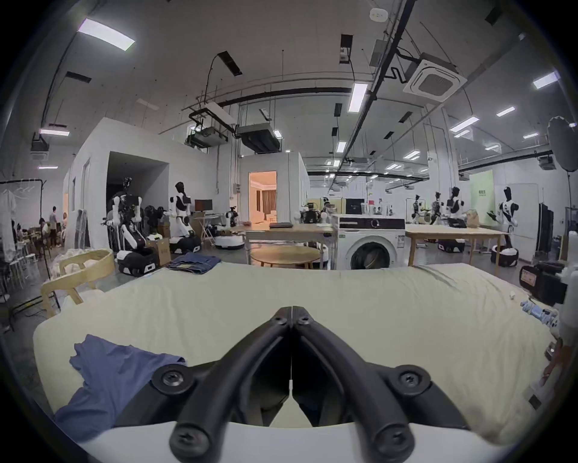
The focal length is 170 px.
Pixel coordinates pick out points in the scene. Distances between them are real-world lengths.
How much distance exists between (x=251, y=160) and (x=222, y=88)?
303.5cm

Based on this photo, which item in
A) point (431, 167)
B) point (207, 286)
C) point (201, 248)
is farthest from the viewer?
point (431, 167)

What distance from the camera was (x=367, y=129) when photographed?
731.9 cm

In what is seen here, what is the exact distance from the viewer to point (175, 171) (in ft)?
13.556

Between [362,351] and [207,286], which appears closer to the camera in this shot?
[362,351]

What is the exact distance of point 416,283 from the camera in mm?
640

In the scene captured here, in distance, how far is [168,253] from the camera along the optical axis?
264.9cm

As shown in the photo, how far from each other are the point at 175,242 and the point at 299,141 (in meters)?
7.967

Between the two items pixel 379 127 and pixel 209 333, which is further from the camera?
pixel 379 127

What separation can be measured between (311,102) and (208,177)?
4.959 m

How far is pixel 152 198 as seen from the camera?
4.038m

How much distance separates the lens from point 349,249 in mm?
1326

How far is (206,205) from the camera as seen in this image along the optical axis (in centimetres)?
515.8

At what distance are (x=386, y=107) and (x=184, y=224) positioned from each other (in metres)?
8.272

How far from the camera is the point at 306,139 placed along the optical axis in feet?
27.514

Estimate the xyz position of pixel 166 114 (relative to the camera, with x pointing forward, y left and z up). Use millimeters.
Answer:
(4227, 4514, 4295)

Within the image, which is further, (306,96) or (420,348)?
(306,96)

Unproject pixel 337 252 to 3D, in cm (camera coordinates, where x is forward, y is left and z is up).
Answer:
(134.0, -39.1, -16.5)

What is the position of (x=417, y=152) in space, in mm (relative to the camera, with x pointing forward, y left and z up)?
(5503, -5502, 3384)

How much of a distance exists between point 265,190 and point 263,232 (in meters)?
5.614

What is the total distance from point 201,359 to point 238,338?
114mm

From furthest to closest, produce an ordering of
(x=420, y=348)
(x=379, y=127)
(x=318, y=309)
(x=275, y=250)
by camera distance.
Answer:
(x=379, y=127) > (x=275, y=250) > (x=318, y=309) > (x=420, y=348)

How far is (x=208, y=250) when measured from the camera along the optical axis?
3.713m
